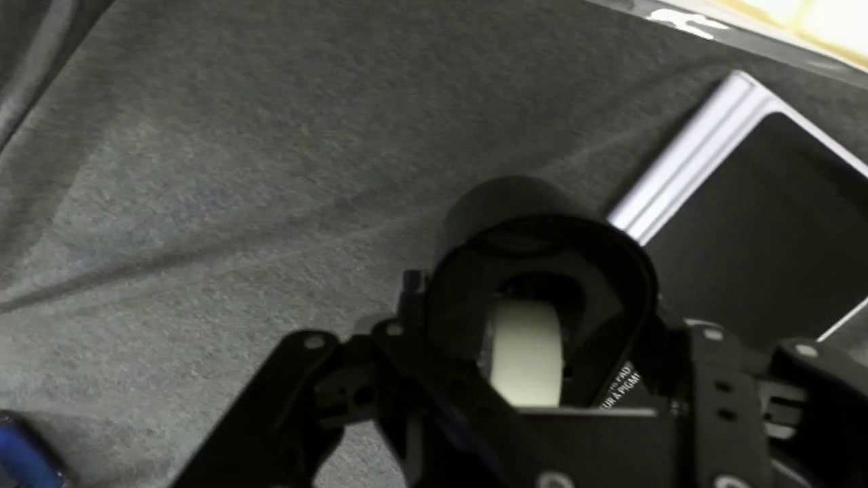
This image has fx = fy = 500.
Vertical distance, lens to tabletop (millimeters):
259
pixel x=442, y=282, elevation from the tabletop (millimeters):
128
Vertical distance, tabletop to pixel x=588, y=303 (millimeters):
123
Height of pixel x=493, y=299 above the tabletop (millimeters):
119
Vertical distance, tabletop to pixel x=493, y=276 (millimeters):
123
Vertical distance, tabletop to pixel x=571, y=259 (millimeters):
123
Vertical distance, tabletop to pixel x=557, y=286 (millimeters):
117
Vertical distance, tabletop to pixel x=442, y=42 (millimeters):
0
